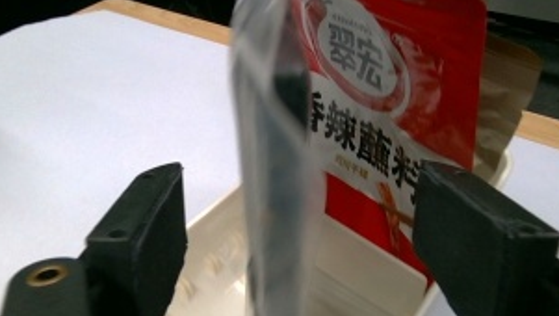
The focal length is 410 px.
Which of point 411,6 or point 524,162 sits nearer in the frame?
point 411,6

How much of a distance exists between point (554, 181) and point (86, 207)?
15.71 inches

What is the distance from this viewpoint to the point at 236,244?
0.952 feet

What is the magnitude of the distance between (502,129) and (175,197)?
0.573 feet

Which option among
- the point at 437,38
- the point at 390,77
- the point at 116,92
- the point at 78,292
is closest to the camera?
the point at 78,292

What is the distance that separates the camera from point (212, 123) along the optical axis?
419 millimetres

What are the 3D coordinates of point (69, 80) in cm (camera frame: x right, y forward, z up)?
(-26.4, 49.8, 9.7)

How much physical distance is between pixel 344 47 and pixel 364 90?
0.024 m

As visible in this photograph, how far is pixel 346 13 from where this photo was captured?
184 millimetres

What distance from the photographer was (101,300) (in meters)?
0.067

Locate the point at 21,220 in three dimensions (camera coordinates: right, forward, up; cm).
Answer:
(-22.0, 33.4, -5.3)

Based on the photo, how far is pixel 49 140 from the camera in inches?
16.24

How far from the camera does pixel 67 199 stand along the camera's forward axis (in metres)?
0.349

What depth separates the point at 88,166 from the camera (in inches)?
14.95

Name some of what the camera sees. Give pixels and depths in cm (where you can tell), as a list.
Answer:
- clear bag (272,181)
- red pouch (392,97): 18.6 cm

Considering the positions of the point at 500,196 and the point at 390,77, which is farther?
the point at 390,77

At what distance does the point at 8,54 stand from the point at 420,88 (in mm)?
602

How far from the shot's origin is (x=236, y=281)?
0.278 meters
